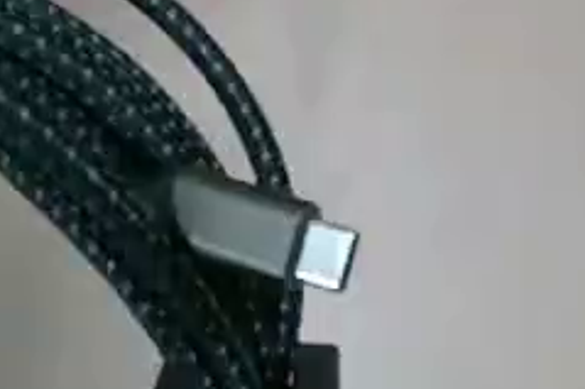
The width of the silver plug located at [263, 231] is 1.0 centimetres.
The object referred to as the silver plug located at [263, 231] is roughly 2.5 centimetres long.
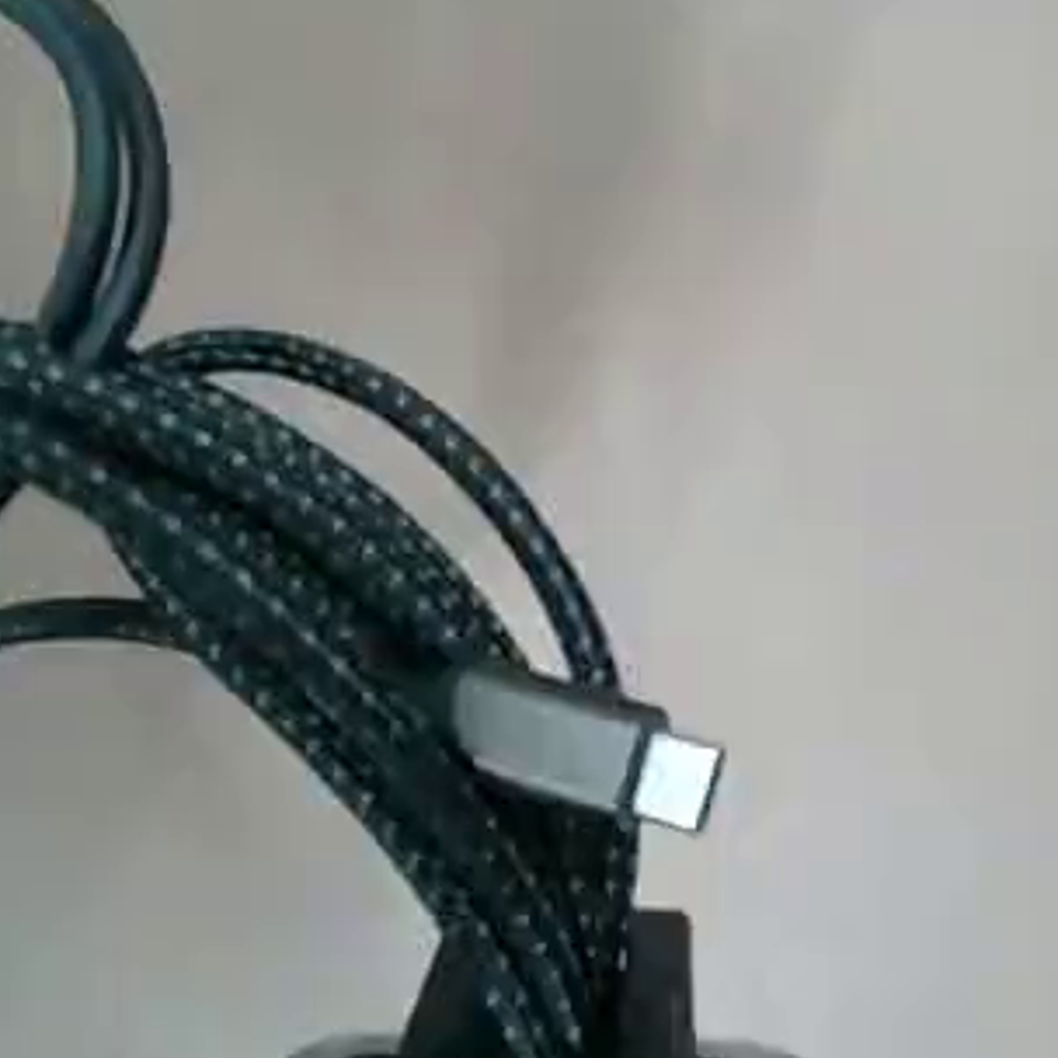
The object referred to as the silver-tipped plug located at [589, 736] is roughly 2.5 centimetres long.
